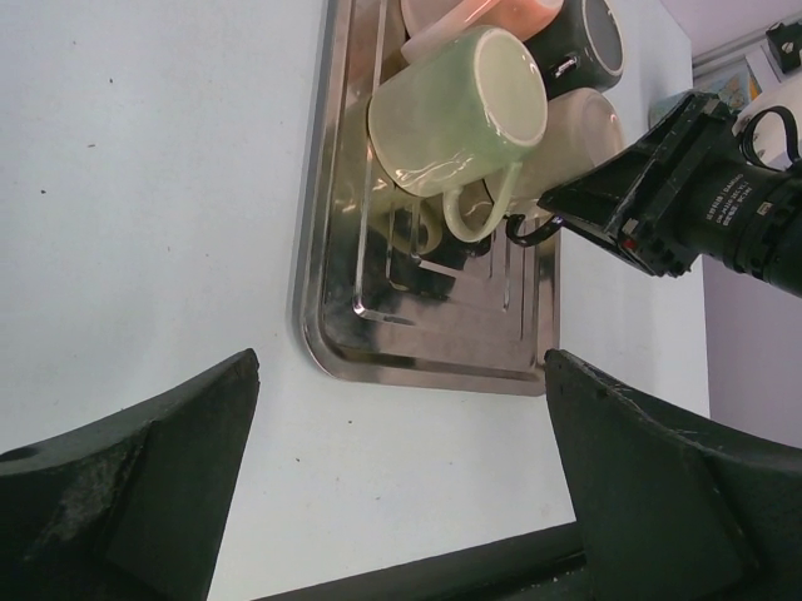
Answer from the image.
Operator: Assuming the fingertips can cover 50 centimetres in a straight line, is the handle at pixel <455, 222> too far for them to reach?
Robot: No.
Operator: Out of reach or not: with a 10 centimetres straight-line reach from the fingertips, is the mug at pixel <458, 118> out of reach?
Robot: Yes.
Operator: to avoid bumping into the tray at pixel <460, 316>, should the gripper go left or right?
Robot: Left.
